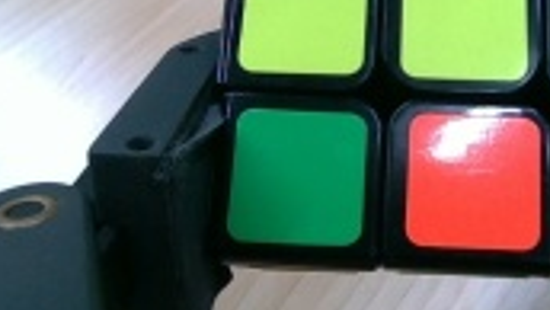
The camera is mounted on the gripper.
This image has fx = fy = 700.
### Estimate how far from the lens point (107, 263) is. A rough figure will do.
Approximately 3 in.

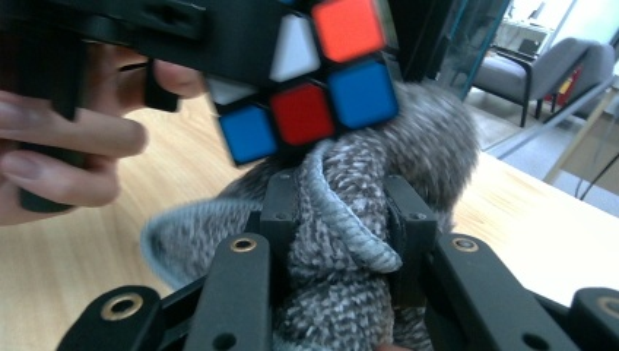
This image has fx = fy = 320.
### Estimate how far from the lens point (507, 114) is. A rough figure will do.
Approximately 115 in.

